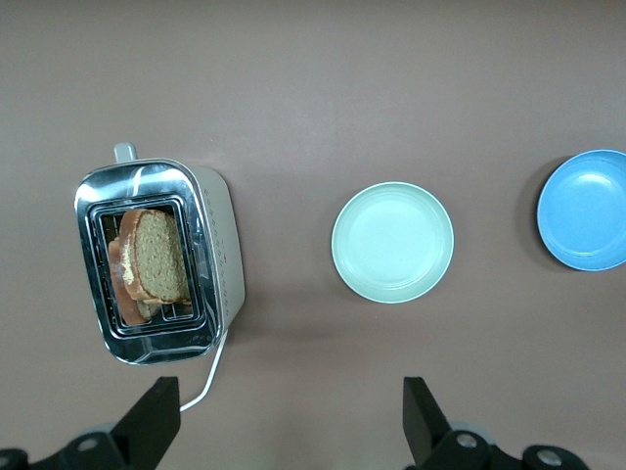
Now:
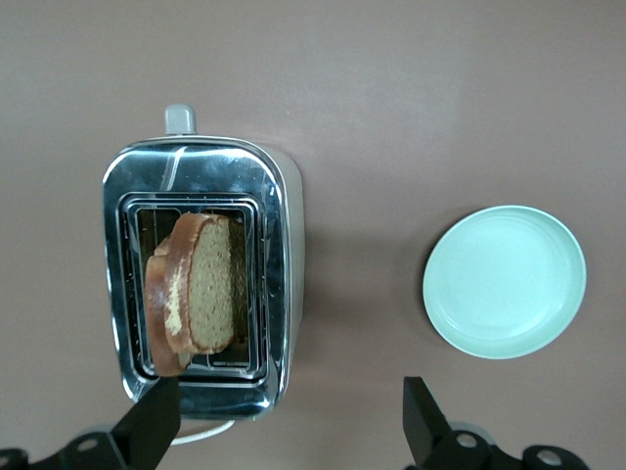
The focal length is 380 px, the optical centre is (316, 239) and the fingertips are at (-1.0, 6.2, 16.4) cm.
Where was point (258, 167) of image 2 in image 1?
[177, 174]
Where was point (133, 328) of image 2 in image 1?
[107, 300]
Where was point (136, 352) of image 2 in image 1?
[111, 316]
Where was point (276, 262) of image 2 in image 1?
[199, 236]
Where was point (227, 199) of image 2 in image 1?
[160, 198]
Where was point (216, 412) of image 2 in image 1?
[174, 353]
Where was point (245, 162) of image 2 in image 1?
[168, 171]
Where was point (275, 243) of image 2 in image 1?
[196, 222]
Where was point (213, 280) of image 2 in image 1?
[156, 252]
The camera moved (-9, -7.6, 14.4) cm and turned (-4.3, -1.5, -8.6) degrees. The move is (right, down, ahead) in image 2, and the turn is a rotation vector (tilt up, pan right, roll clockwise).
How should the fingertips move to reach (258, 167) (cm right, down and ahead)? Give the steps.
In image 1: (177, 174)
Lens distortion: small
Corrected for the turn = (177, 174) rotated by (4.3, 1.5, 8.6) degrees = (199, 125)
Shift in x = 199 - 258 = -59 px
Pixels from centre = 199 - 316 = -117 px
Depth = (focal length * move right - pixels from centre * move ahead) / shift = (380 * (-9) - (-117) * 14.4) / (-59) = (-3420 - (-1684.8)) / (-59) = -1735.2 / (-59) = 29.4 cm
Right of the camera = (x - centre x) * depth / focal length = (258 - 316) * 29.4 / 380 = -4.5 cm
Down from the camera = (y - centre y) * depth / focal length = (167 - 239) * 29.4 / 380 = -5.6 cm
Offset = (right, down, depth) - fingertips = (-4.5, -5.6, 29.4) - (-1.0, 6.2, 16.4) = (-3.5, -11.8, 13.0) cm
Is that point where the fingertips would close? no
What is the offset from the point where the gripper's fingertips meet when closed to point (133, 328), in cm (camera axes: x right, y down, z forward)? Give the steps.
In image 1: (107, 300)
Lens distortion: small
Corrected for the turn = (107, 300) rotated by (4.3, 1.5, 8.6) degrees = (116, 240)
Shift in y = 240 - 328 = -88 px
Pixels from centre = 240 - 239 = 1 px
Depth = (focal length * move down - pixels from centre * move ahead) / shift = (380 * (-7.6) - 1 * 14.4) / (-88) = (-2888 - 14.4) / (-88) = -2902.4 / (-88) = 33.0 cm
Right of the camera = (x - centre x) * depth / focal length = (133 - 316) * 33.0 / 380 = -15.9 cm
Down from the camera = (y - centre y) * depth / focal length = (328 - 239) * 33.0 / 380 = 7.7 cm
Offset = (right, down, depth) - fingertips = (-15.9, 7.7, 33.0) - (-1.0, 6.2, 16.4) = (-14.9, 1.5, 16.6) cm
Is that point where the fingertips would close? no
